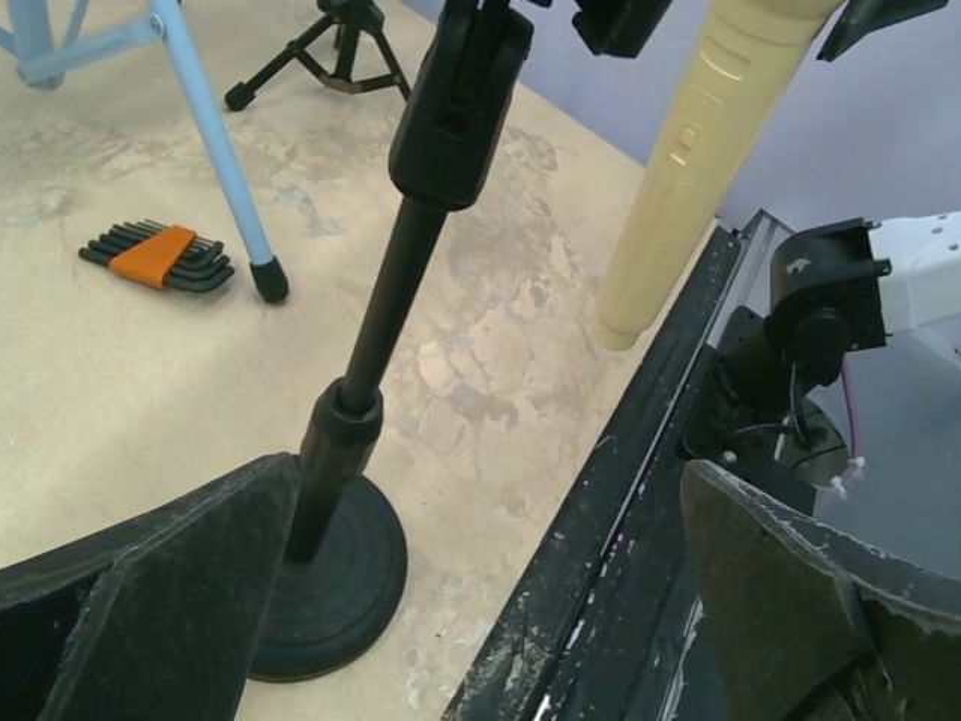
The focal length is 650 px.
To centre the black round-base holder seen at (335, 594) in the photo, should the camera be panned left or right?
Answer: left
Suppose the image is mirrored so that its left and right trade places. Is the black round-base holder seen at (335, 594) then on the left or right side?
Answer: right
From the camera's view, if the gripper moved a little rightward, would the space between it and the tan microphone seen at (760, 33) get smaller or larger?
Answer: smaller
